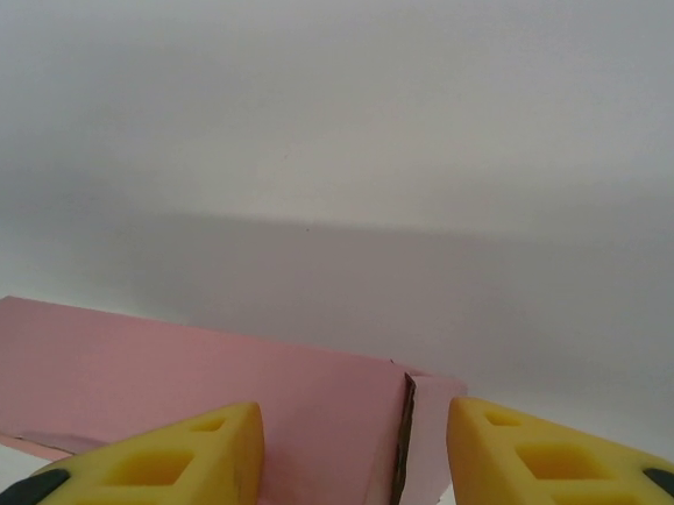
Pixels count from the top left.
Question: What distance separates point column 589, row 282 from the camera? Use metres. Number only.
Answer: 0.18

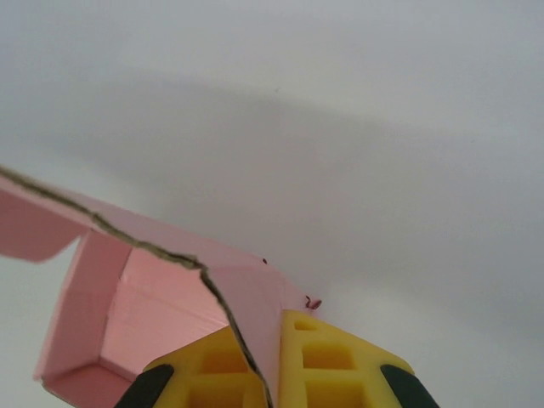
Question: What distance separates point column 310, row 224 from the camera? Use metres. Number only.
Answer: 0.26

